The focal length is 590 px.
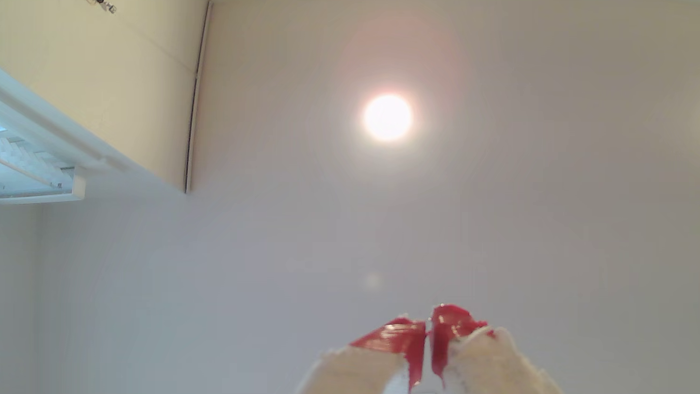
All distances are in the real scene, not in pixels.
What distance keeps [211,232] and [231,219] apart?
36 millimetres

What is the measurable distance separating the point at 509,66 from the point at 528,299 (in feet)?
1.10

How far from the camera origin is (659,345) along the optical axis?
0.70 meters

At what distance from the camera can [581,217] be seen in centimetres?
75.3

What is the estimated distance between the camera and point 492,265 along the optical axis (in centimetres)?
76.3

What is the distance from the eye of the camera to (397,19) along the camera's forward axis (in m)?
0.84

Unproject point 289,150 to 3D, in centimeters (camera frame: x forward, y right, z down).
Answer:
(83.6, -8.7, -6.8)

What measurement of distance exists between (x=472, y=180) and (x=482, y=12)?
0.26m

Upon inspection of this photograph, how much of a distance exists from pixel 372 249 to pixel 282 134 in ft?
0.70

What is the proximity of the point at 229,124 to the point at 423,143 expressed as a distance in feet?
0.95

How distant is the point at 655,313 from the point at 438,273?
0.33 metres

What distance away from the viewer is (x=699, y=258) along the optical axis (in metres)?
0.71

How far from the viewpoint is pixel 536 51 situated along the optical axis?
0.80 m

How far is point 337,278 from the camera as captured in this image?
2.604 feet

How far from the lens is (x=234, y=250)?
0.82 m

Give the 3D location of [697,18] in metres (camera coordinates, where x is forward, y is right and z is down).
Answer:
(0.769, 0.577, -0.307)

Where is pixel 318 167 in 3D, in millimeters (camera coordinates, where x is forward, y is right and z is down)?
(825, -45, -42)

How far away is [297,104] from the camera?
0.85 m
